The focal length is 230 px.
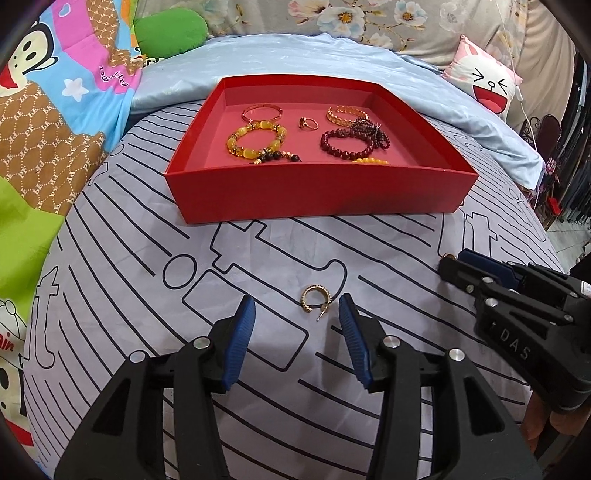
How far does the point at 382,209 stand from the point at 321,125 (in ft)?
0.51

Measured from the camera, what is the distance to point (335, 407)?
0.318ft

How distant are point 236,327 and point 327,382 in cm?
6.2

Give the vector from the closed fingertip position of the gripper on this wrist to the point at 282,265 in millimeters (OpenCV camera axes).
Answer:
(-8, -19, 14)

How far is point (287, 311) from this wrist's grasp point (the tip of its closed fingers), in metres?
0.009

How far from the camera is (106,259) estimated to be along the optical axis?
0.13 m

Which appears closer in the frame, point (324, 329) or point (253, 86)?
point (324, 329)

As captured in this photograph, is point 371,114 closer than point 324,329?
No

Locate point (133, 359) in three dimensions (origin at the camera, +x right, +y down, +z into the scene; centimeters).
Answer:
(-6.0, 4.4, 5.9)

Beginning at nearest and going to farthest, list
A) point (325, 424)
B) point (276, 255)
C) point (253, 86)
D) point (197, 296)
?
1. point (325, 424)
2. point (197, 296)
3. point (276, 255)
4. point (253, 86)

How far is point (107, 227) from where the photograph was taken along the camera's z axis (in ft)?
0.50

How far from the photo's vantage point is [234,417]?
9.0 centimetres

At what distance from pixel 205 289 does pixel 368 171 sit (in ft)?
0.41

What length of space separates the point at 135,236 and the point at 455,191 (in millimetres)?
267

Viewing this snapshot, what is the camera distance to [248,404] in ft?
0.31

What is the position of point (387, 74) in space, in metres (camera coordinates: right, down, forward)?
(0.227, -0.408, 0.417)

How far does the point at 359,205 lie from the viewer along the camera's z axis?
16.1 cm

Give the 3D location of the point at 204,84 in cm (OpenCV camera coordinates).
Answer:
(-14.6, -24.8, 27.9)

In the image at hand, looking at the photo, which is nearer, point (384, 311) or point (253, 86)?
point (384, 311)

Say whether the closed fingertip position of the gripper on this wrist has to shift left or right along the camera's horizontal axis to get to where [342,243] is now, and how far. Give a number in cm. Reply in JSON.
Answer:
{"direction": "right", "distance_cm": 3.3}

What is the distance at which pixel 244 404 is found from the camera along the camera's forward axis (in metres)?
0.10

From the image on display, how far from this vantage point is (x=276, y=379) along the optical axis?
105 millimetres

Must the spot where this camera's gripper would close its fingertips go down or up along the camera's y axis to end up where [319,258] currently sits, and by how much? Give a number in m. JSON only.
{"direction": "up", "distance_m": 0.023}

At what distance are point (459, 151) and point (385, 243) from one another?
27.0cm

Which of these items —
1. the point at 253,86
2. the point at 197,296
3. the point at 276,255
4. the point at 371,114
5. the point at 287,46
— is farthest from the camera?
the point at 287,46

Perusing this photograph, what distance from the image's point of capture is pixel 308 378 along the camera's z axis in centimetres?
10.7

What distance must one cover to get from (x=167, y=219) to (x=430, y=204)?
0.22m
